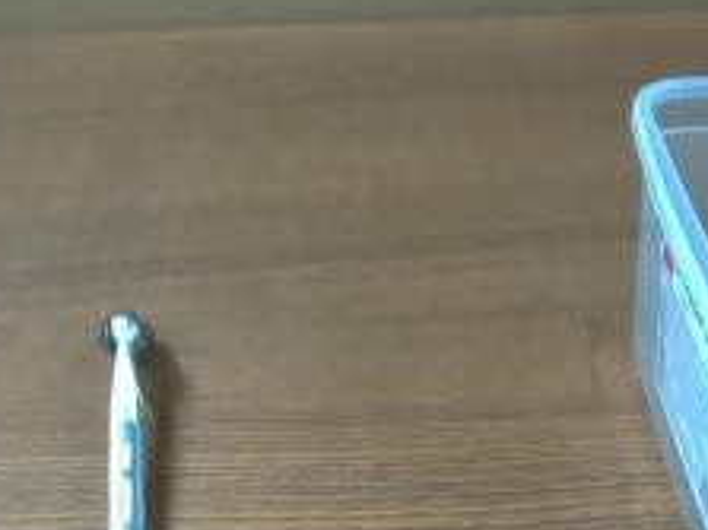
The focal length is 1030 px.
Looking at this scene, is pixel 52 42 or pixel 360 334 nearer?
pixel 360 334

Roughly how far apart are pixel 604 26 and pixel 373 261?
0.855 ft

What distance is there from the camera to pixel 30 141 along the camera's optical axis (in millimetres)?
505

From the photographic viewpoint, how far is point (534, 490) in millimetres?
317

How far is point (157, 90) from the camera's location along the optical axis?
545 mm

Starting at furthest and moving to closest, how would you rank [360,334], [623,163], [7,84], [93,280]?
1. [7,84]
2. [623,163]
3. [93,280]
4. [360,334]

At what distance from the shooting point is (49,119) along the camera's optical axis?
20.56 inches

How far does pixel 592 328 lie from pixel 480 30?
26.7cm

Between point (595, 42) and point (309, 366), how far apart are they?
304 mm

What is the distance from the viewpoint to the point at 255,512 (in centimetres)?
31.4

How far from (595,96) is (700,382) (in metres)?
0.287

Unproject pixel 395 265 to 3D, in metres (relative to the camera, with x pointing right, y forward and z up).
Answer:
(0.017, 0.414, 0.000)

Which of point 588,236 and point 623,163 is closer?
point 588,236

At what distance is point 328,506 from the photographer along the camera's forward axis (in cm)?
31.6

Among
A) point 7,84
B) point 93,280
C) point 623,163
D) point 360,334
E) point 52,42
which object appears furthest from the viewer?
point 52,42

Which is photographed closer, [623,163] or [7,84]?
[623,163]

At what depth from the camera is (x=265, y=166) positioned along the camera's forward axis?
0.477 m

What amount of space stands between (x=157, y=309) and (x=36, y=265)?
0.206 feet

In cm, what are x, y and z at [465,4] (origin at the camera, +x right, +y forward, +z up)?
(6.6, 60.9, 15.6)

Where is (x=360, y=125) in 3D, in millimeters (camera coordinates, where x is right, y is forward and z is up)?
(3, 508, 69)

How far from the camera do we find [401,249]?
0.422m

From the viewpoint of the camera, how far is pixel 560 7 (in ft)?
2.003

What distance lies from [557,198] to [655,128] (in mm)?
159
